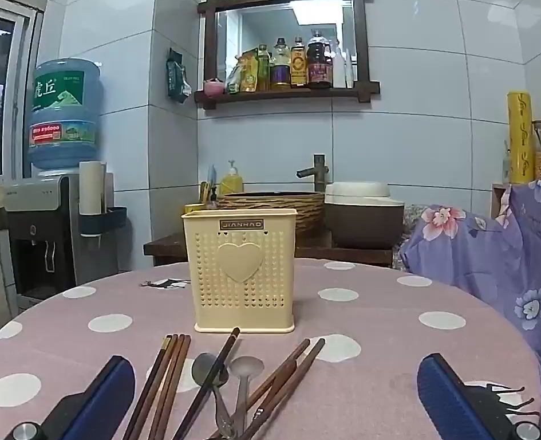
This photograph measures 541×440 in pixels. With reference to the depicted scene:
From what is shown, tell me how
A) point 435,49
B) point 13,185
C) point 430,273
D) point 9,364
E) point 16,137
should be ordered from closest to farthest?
1. point 9,364
2. point 430,273
3. point 13,185
4. point 16,137
5. point 435,49

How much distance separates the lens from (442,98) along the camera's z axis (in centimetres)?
130.2

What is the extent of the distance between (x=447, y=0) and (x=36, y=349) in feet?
6.022

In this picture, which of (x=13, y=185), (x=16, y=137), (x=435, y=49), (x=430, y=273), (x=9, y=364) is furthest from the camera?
(x=435, y=49)

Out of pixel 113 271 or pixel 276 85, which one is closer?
pixel 113 271

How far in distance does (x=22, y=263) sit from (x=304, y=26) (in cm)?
149.0

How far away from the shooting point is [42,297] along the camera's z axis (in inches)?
40.28

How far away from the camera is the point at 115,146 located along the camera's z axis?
120.1 centimetres

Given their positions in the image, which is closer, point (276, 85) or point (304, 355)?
point (304, 355)

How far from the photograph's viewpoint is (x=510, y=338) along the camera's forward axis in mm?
369

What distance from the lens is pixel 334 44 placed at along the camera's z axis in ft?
4.320

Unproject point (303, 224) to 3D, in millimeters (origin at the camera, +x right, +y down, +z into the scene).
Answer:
(103, 13, 1116)

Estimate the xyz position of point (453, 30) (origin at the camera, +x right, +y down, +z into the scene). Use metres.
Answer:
(0.796, -0.863, 1.245)

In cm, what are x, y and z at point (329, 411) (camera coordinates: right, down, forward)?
(5.2, 16.7, 27.3)

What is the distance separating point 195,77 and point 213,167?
43.5 centimetres

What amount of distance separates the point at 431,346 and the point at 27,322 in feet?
1.961

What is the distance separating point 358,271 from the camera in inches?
29.21

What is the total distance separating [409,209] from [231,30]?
3.685 ft

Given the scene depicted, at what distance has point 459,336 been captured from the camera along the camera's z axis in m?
0.399

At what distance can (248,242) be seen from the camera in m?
0.431

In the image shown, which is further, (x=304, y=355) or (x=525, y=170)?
(x=525, y=170)

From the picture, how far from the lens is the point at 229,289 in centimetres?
44.3

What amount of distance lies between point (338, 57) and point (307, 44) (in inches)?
6.43
